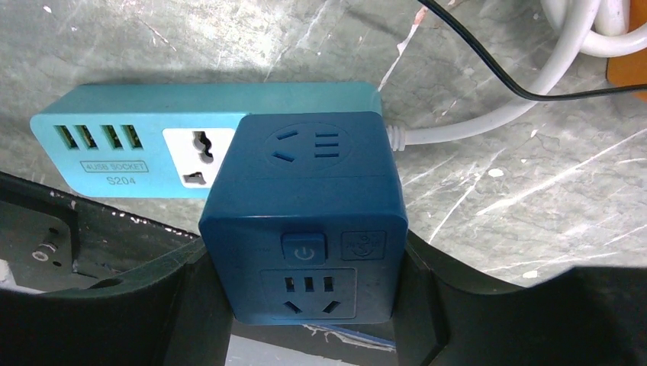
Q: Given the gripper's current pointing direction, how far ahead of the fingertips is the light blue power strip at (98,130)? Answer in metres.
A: 0.030 metres.
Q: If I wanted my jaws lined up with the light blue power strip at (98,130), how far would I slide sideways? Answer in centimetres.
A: Left: 9.8 centimetres.
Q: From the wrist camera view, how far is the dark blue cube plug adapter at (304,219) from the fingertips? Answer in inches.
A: 2.3 inches.
